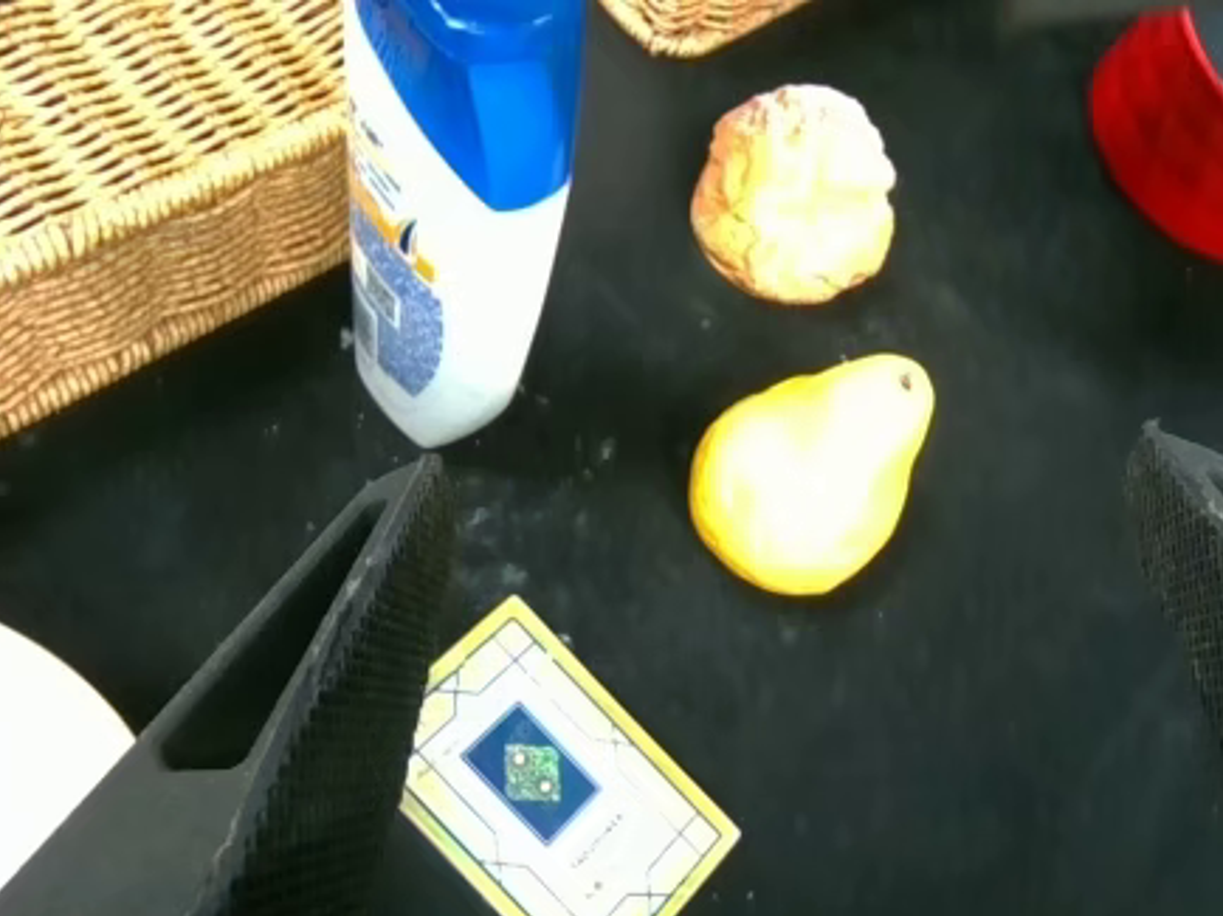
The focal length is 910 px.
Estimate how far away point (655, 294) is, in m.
0.337
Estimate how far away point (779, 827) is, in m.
0.285
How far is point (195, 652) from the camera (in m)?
0.248
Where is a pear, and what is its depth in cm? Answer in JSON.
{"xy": [804, 486], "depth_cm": 27.2}
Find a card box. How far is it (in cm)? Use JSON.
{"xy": [570, 793], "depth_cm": 25.4}
